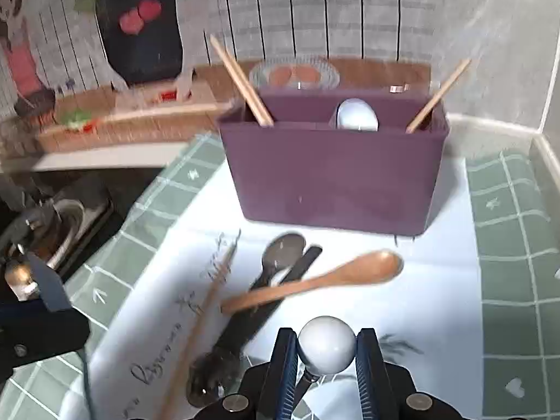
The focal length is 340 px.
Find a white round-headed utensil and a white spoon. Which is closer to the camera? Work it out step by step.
White round-headed utensil: pixel (326, 343), depth ≈ 11.5 cm
White spoon: pixel (356, 116), depth ≈ 28.2 cm
Compare the depths: 11.5 < 28.2
Closer: white round-headed utensil
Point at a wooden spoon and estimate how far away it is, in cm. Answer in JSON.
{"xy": [316, 282], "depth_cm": 26.3}
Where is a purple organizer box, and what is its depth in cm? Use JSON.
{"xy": [336, 175], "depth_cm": 26.5}
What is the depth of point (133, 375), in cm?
21.5
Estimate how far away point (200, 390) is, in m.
0.209
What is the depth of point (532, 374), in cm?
19.5
